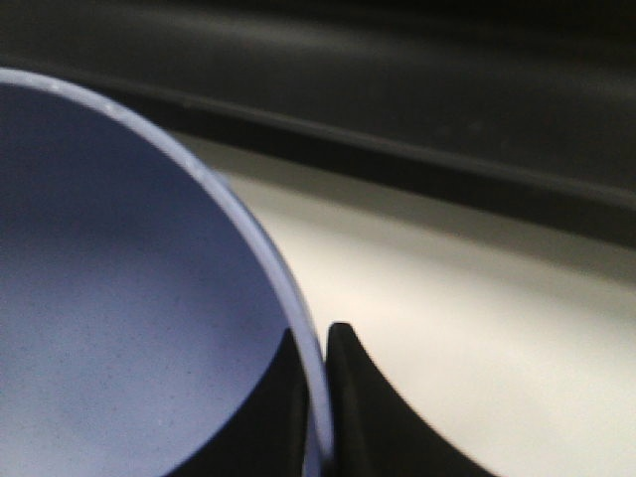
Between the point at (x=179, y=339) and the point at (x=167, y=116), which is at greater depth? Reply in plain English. The point at (x=167, y=116) is farther.
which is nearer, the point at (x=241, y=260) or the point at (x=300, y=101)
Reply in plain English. The point at (x=241, y=260), I think.
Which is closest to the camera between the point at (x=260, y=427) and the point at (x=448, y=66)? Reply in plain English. Pretty sure it's the point at (x=260, y=427).
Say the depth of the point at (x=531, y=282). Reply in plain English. Roughly 32.3 cm.
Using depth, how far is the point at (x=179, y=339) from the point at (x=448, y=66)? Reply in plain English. Approximately 23.9 cm.
